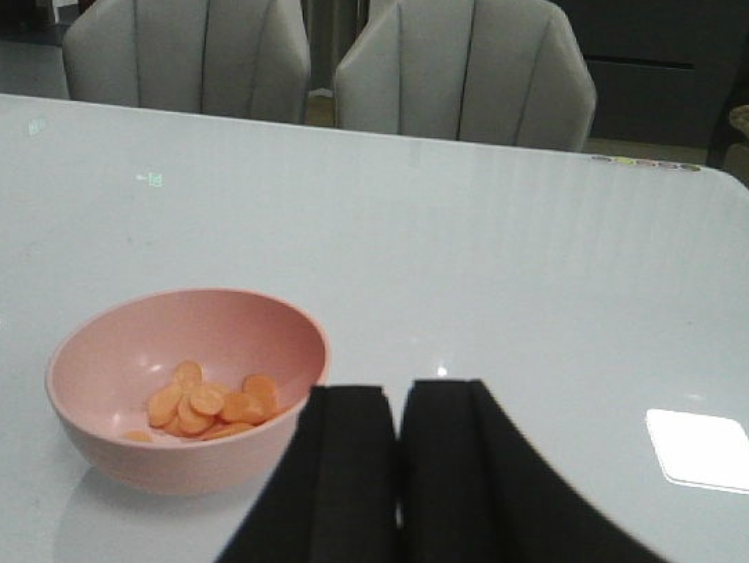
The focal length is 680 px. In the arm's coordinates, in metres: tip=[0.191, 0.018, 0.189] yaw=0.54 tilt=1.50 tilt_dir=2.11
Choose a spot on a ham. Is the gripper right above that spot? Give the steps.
Ham: at (207, 404)
Where the gripper would land: (399, 434)
Offset right in the picture ≈ -0.093 m
Offset up in the picture ≈ 0.203 m
Picture right, in the arm's axes = (cos(yaw), sin(yaw)) = (cos(0.54), sin(0.54)) = (0.858, 0.514)
Picture up, in the arm's axes = (-sin(yaw), cos(yaw)) = (-0.514, 0.858)
Move = offset right · picture right + offset up · picture up = -0.093 · (0.858, 0.514) + 0.203 · (-0.514, 0.858) = (-0.184, 0.126) m
New position = tip + move = (0.191, 0.018) + (-0.184, 0.126) = (0.007, 0.144) m
Distance to move = √((-0.184)² + 0.126²) = 0.223 m
Lined up (within 0.02 m)? 0.223 ≥ 0.02, so no
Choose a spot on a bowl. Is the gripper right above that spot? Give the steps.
Bowl: at (111, 375)
Where the gripper would land: (399, 434)
Offset right in the picture ≈ -0.142 m
Offset up in the picture ≈ 0.204 m
Picture right, in the arm's axes = (cos(yaw), sin(yaw)) = (cos(0.54), sin(0.54)) = (0.858, 0.514)
Picture up, in the arm's axes = (-sin(yaw), cos(yaw)) = (-0.514, 0.858)
Move = offset right · picture right + offset up · picture up = -0.142 · (0.858, 0.514) + 0.204 · (-0.514, 0.858) = (-0.227, 0.102) m
New position = tip + move = (0.191, 0.018) + (-0.227, 0.102) = (-0.036, 0.120) m
Distance to move = √((-0.227)² + 0.102²) = 0.249 m
Lined up (within 0.02 m)? 0.249 ≥ 0.02, so no
